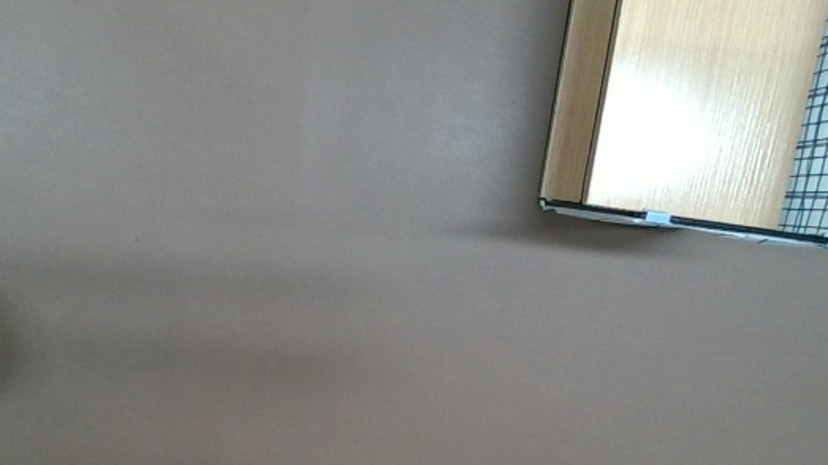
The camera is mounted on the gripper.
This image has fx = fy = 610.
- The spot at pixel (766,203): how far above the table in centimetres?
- 15.6 cm
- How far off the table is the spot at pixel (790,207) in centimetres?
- 15.9 cm
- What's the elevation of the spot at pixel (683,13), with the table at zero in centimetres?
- 15.9 cm
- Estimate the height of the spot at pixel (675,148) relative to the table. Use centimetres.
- 15.9 cm
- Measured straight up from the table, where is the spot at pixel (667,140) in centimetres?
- 15.9 cm
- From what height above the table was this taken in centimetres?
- 64.9 cm
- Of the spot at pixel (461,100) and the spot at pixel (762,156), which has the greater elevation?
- the spot at pixel (762,156)
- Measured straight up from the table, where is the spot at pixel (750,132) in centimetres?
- 15.8 cm
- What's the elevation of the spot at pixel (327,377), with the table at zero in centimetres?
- 0.0 cm
